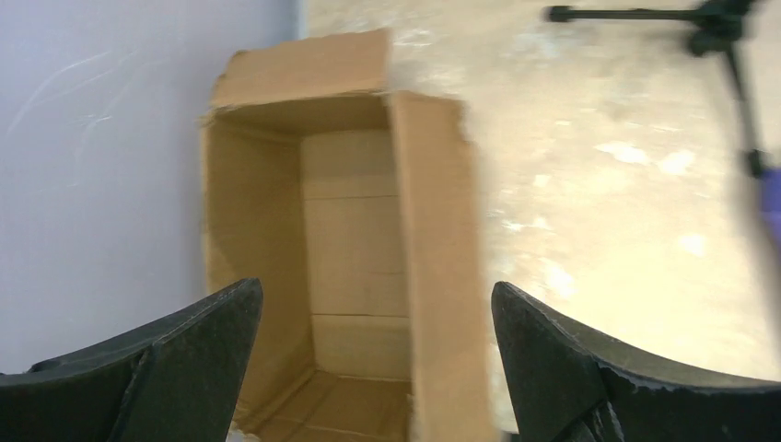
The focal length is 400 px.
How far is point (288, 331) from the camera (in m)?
0.365
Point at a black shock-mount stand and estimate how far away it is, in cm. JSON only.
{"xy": [716, 18], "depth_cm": 28.1}
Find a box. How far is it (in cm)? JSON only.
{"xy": [340, 216], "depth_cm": 39.2}
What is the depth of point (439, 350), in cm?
25.2
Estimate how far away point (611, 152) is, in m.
0.338
